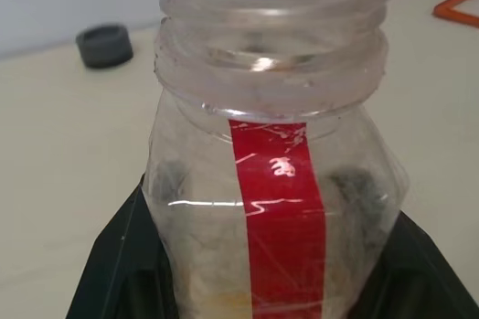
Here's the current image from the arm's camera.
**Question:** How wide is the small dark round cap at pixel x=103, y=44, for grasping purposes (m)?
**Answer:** 0.058

